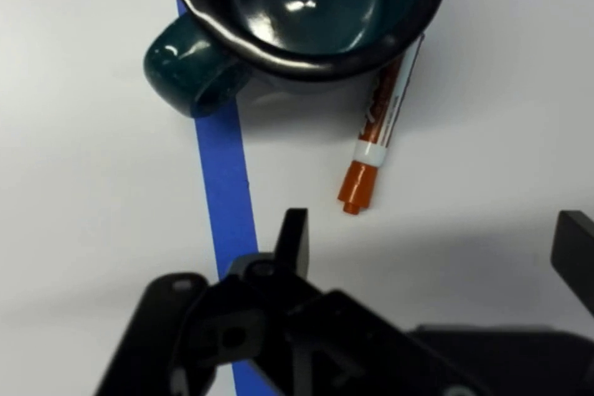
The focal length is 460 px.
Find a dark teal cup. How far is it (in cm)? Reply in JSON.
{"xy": [305, 15], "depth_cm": 23.2}
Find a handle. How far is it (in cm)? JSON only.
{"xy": [197, 77], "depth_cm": 17.2}
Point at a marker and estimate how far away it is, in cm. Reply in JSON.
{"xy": [393, 76], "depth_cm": 24.4}
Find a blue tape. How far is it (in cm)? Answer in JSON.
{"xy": [219, 135], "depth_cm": 24.9}
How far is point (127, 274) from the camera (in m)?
0.249
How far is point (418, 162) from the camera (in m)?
0.263
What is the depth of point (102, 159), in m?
0.243
